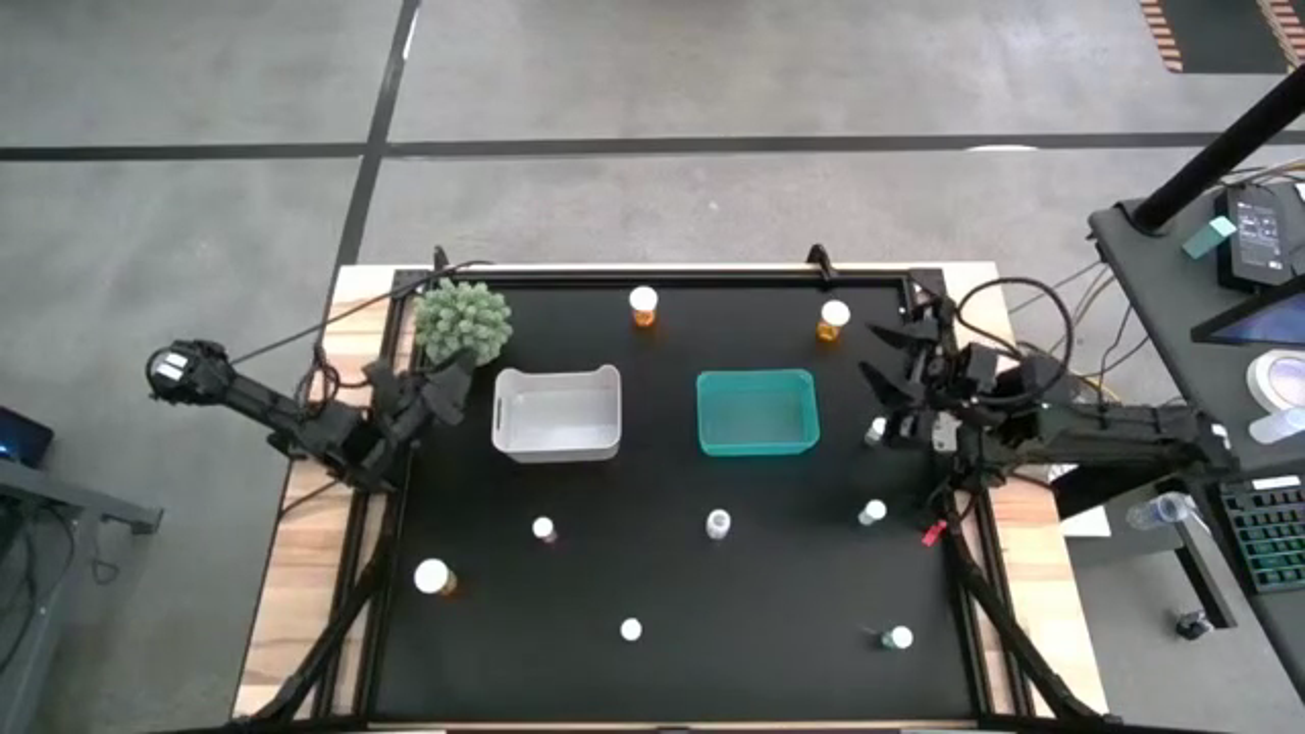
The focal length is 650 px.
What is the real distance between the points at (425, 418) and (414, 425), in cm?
1.5
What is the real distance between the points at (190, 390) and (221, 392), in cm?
5.7
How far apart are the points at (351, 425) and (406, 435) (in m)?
0.084
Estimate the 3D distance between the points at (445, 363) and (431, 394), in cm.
11.5
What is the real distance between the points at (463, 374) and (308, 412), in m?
0.187
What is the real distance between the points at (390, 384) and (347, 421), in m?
0.078
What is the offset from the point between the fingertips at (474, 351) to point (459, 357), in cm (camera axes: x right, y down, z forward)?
-2.2, 0.8, 0.8
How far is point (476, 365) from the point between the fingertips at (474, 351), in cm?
3.0
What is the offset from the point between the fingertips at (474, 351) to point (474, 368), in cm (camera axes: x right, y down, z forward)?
0.6, 2.2, -2.3
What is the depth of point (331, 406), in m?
0.764
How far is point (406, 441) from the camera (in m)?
0.836
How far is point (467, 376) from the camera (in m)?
0.862
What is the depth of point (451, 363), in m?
0.897
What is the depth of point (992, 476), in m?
0.911
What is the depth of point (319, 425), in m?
0.753
